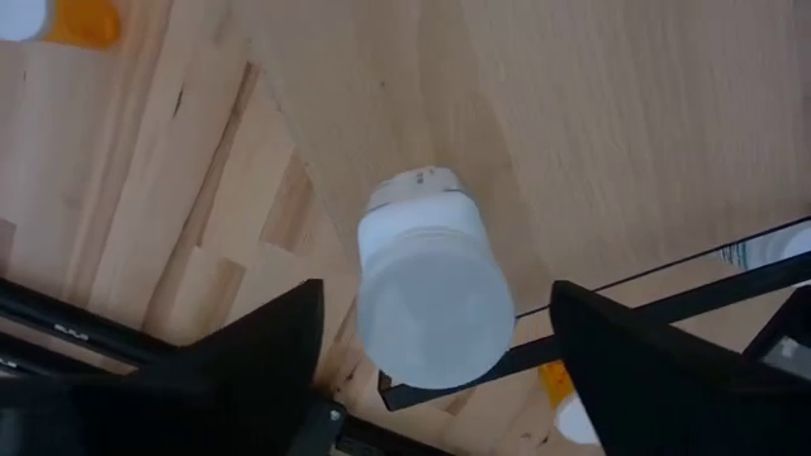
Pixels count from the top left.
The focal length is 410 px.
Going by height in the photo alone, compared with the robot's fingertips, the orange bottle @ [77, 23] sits higher.
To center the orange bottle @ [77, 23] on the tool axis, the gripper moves 0.22 m left and 0.09 m up.
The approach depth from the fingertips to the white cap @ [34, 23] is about 0.16 m.
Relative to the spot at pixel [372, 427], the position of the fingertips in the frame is higher.
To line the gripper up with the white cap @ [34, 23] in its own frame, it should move 0.22 m left and 0.09 m up.
